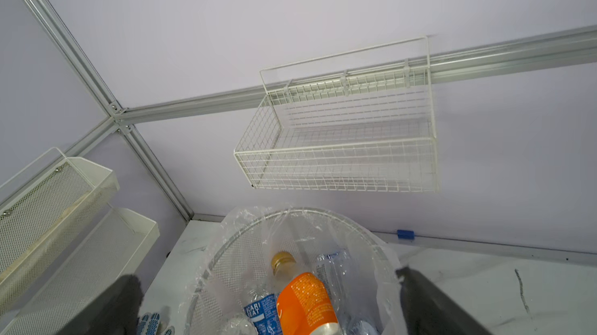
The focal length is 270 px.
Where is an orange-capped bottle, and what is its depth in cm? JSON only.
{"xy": [304, 306], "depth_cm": 34.9}
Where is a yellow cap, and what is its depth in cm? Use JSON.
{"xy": [282, 256], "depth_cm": 43.0}
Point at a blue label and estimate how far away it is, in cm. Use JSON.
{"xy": [261, 312], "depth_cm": 39.2}
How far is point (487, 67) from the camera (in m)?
0.365
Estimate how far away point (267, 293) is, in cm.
44.1
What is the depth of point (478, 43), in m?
0.362
